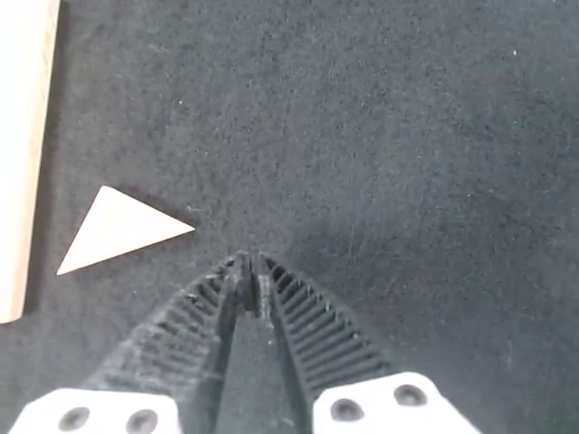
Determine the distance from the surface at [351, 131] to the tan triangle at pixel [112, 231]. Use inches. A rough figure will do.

4 inches

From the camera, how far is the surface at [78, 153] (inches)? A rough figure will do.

6 inches

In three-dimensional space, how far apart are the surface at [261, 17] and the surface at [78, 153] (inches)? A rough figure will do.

3 inches

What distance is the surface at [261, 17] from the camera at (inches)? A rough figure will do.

6 inches

